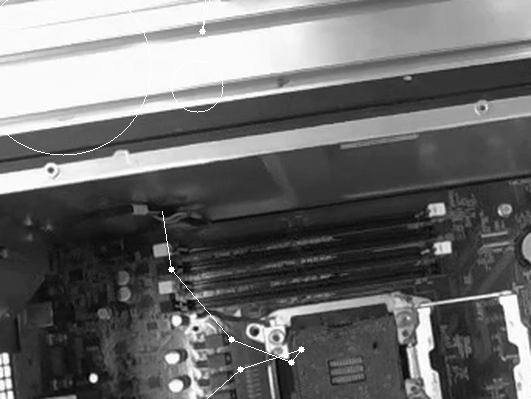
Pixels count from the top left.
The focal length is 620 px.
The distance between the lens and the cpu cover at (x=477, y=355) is 31.6 cm.
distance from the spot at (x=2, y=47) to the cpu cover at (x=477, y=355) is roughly 33.8 cm
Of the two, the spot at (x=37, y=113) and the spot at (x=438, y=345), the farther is the spot at (x=37, y=113).
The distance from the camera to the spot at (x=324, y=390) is 32.1 cm.
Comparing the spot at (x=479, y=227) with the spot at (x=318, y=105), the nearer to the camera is the spot at (x=318, y=105).
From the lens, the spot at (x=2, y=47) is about 40.9 cm away.
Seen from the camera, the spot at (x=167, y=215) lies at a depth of 32.9 cm.
